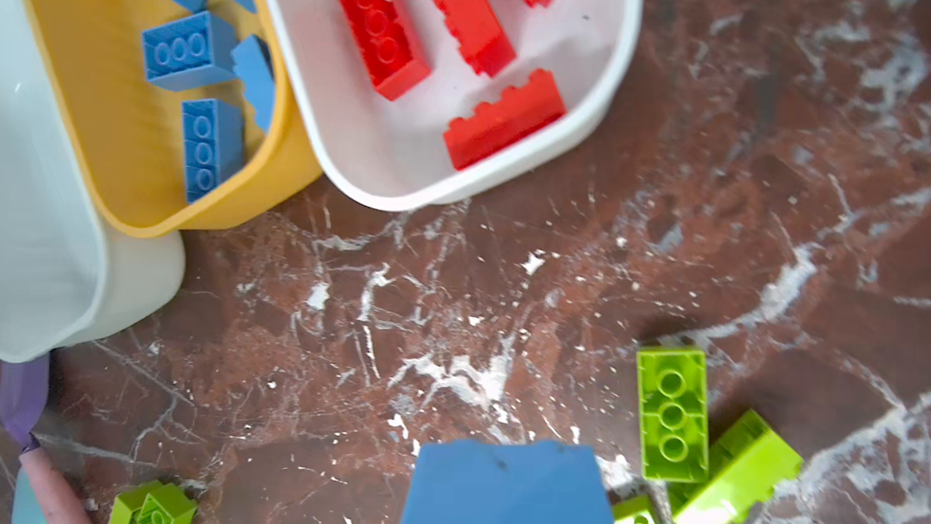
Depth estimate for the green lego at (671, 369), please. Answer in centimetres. 21.7
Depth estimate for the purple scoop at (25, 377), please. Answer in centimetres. 38.3
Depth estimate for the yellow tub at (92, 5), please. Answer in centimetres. 29.8
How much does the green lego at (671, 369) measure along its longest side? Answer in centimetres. 6.6
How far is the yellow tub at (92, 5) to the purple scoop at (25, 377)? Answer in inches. 11.9
